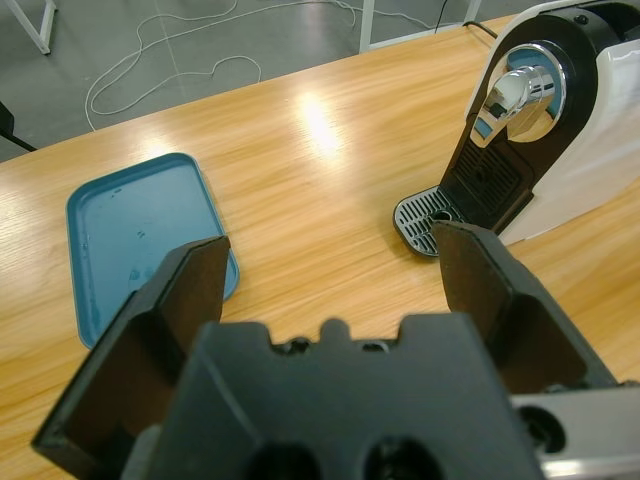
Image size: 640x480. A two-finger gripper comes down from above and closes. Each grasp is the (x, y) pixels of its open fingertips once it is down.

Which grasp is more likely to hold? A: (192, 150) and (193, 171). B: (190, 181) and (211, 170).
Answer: B

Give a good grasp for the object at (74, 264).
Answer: [[121, 165], [123, 191]]

